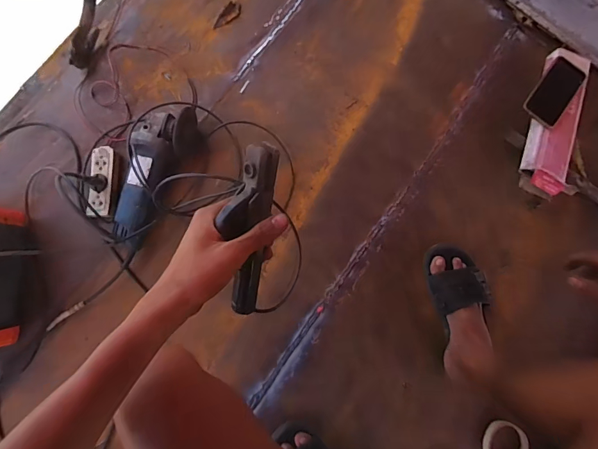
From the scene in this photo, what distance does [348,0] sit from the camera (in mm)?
841

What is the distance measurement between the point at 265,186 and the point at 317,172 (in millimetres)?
452

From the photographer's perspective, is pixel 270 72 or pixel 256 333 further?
pixel 270 72

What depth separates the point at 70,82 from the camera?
774 mm

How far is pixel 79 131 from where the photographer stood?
76.9 cm

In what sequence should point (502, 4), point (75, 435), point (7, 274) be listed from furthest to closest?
point (502, 4) > point (7, 274) > point (75, 435)

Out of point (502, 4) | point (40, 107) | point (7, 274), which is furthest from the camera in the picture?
point (502, 4)

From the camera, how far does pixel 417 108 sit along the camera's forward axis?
2.644 feet

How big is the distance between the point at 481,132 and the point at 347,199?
0.331 meters

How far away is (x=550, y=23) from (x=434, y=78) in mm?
314

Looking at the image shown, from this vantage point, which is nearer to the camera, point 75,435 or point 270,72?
point 75,435

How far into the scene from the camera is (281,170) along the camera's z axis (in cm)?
77.0

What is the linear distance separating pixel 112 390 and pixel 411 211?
25.70 inches

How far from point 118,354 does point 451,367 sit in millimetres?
630

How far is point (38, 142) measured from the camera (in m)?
0.755

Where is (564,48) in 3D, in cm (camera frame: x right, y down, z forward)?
(62.1, -41.0, 86.3)

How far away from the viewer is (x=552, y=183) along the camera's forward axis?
768 mm

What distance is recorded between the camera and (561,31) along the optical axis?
850 millimetres

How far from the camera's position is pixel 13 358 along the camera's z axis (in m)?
0.680

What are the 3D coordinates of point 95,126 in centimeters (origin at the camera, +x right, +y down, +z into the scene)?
(-42.2, -20.4, 76.6)

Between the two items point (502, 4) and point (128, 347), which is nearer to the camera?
point (128, 347)

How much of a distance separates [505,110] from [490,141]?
0.074m

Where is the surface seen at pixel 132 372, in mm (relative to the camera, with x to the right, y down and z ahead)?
(-144, 128, 318)
